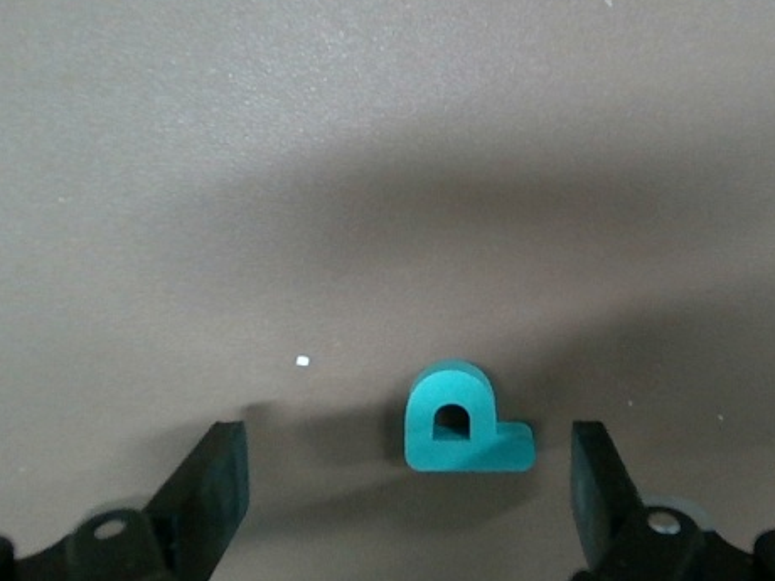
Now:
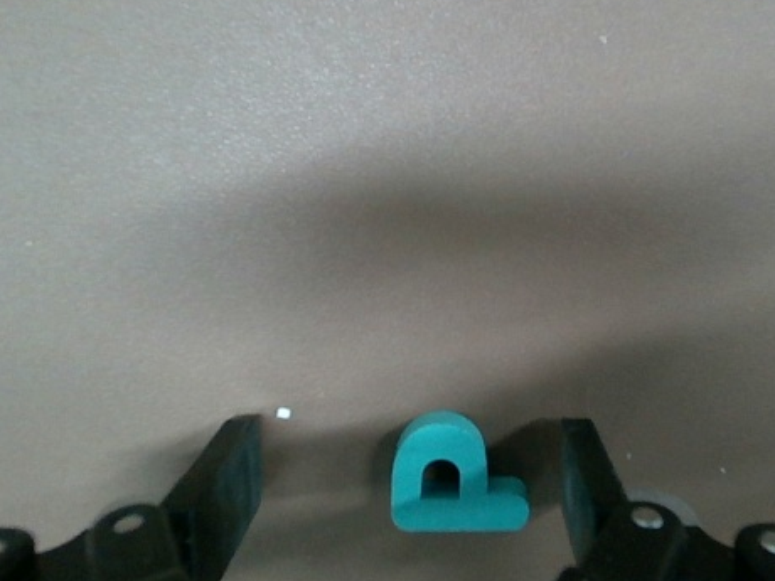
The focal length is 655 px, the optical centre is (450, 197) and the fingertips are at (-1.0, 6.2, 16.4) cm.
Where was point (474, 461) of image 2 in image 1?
[483, 406]
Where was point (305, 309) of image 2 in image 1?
[318, 287]
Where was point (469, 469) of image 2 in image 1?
[478, 413]
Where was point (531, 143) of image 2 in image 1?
[539, 103]
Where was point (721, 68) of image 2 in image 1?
[724, 30]
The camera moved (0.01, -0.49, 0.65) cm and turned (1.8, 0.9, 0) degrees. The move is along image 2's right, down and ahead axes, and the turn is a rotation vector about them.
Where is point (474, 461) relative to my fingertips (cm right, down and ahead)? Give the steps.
Same point in image 1: (483, 406)
Lens distortion: small
Without the rotation = (483, 406) rotated by (-1.8, -0.9, 0) degrees = (473, 429)
Shift in y = 429 − 461 = -32 px
Pixels from centre = 429 − 197 = 232 px
Depth = (focal length × move down − pixels from centre × move ahead) / shift = (655 × (-0.49) − 232 × 0.65) / (-32) = (-320.95 − 150.8) / (-32) = -471.75 / (-32) = 14.7 cm
Right of the camera = (x − centre x) × depth / focal length = (474 − 450) × 14.7 / 655 = 0.5 cm
Down from the camera = (y − centre y) × depth / focal length = (461 − 197) × 14.7 / 655 = 5.9 cm
Offset = (right, down, depth) − fingertips = (0.5, 5.9, 14.7) − (-1.0, 6.2, 16.4) = (1.5, -0.3, -1.7) cm
Between the fingers? yes
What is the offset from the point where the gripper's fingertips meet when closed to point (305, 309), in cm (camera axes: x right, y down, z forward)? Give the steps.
Same point in image 1: (318, 287)
Lens distortion: small
Without the rotation = (318, 287) rotated by (-1.8, -0.9, 0) degrees = (307, 308)
Shift in x = 307 − 305 = 2 px, too small to triangulate
Depth ≈ 15.0 cm
Right of the camera = (x − centre x) × depth / focal length = (305 − 450) × 15.0 / 655 = -3.3 cm
Down from the camera = (y − centre y) × depth / focal length = (309 − 197) × 15.0 / 655 = 2.6 cm
Offset = (right, down, depth) − fingertips = (-3.3, 2.6, 15.0) − (-1.0, 6.2, 16.4) = (-2.3, -3.6, -1.4) cm
Between the fingers? no
